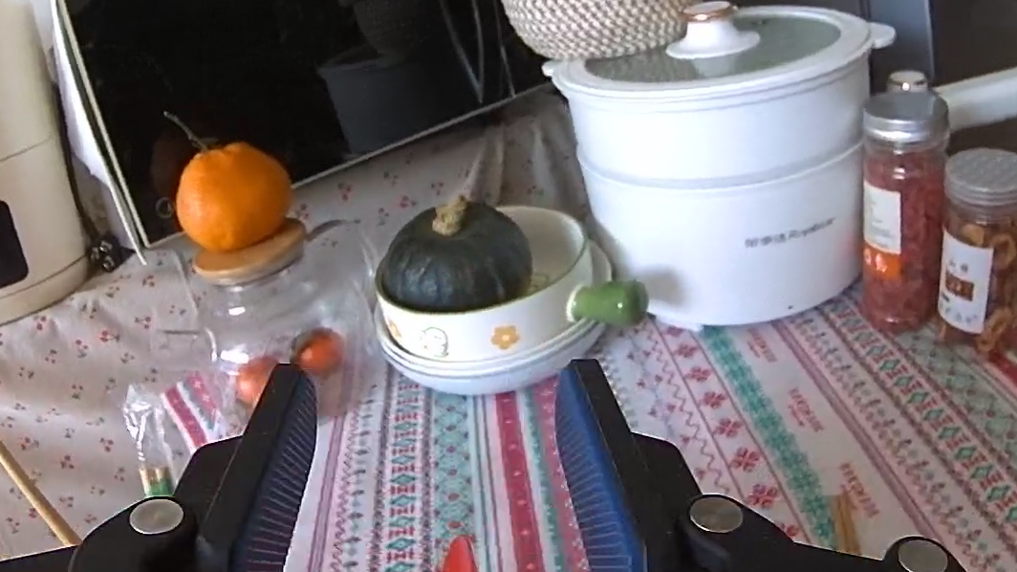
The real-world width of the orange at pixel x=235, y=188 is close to 0.08m.
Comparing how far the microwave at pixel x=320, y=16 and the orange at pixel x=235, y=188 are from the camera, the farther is the microwave.
